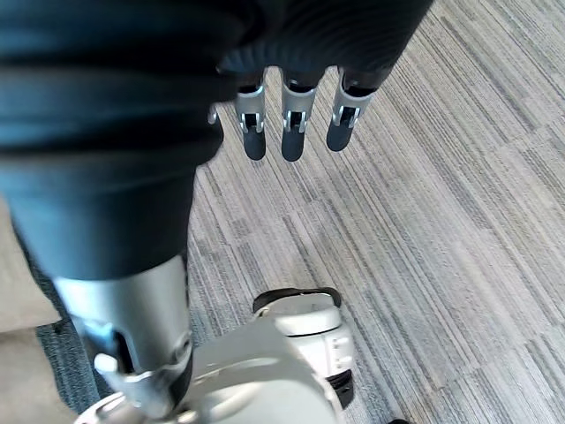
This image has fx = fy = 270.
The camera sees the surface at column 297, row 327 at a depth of 26.4 centimetres.
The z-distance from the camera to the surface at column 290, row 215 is 60.6 centimetres.
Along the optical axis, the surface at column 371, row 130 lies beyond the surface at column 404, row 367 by 10.5 centimetres.
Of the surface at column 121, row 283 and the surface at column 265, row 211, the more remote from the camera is the surface at column 265, row 211.
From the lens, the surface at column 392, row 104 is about 63.5 centimetres away.
